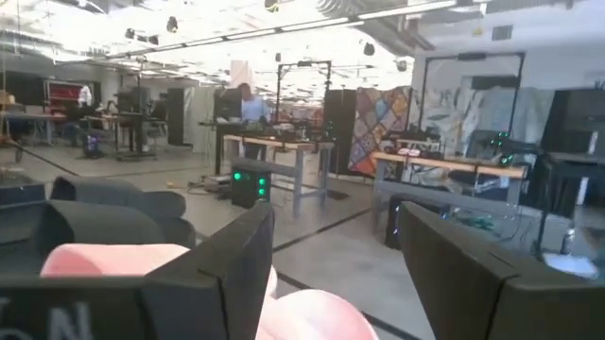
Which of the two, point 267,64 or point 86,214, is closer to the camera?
point 86,214

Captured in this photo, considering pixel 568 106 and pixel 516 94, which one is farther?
pixel 516 94

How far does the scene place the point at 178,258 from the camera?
0.064 meters

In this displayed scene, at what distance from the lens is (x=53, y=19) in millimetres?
4456

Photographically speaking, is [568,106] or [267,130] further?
[267,130]

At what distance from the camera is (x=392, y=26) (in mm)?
4313

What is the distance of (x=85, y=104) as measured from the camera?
4816mm

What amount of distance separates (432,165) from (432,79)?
119.0 cm

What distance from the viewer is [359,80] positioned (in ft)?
15.489

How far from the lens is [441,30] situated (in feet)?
13.337

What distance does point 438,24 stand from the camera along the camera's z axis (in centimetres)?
406.6

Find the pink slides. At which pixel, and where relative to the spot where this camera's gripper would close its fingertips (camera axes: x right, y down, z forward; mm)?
(104, 260), offset (-116, 31, 56)

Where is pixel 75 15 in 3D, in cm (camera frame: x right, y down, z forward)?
(-330.6, -224.3, 448.8)

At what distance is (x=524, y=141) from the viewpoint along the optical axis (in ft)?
9.455

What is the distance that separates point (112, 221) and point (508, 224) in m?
3.141

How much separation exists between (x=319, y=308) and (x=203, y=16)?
5277 millimetres

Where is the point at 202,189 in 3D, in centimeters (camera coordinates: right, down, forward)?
(-128.2, 27.6, 404.9)

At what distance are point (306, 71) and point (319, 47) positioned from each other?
475 millimetres
